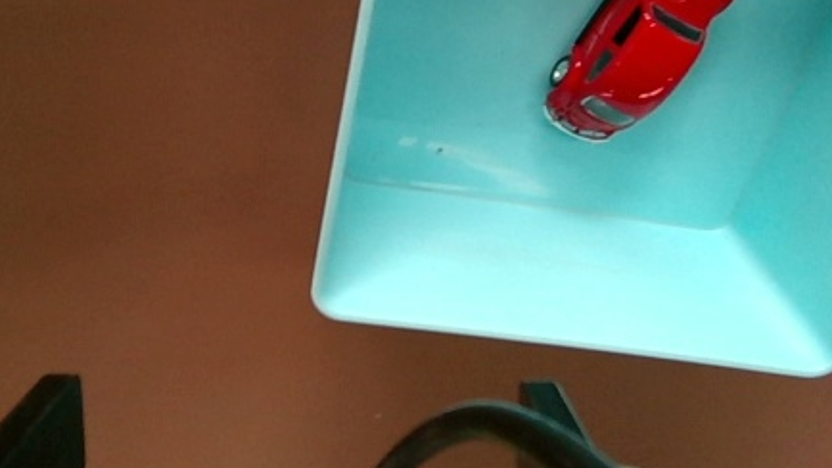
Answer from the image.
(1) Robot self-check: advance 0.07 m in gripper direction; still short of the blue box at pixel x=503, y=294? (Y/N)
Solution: Y
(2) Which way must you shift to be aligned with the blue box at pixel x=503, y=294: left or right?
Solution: right
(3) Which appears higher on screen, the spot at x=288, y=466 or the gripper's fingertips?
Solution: the gripper's fingertips
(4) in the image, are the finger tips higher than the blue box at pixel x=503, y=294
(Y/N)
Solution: N
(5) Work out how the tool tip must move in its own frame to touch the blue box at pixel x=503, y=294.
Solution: right by 0.080 m, down by 0.039 m and forward by 0.174 m
